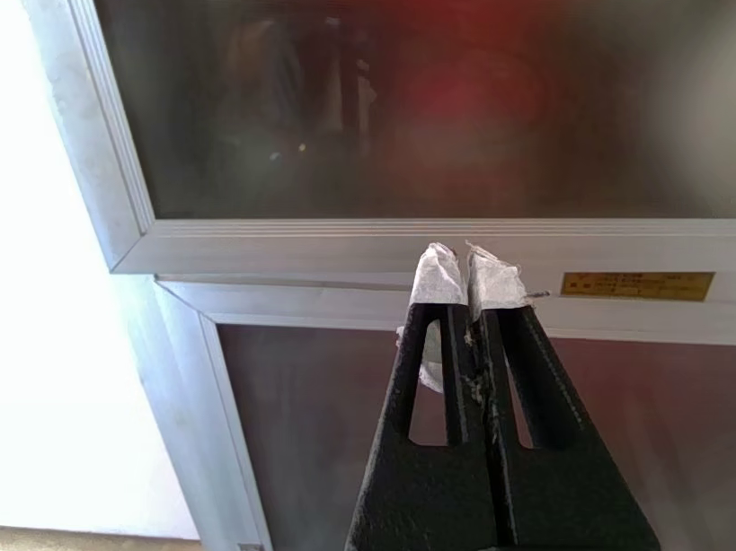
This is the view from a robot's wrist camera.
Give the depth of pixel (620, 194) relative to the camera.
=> 33.2 cm
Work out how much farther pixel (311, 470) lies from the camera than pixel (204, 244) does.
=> 12.1 cm
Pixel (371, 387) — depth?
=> 42.2 cm
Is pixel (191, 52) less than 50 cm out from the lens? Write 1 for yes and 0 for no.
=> 1
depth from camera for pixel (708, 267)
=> 33.6 cm
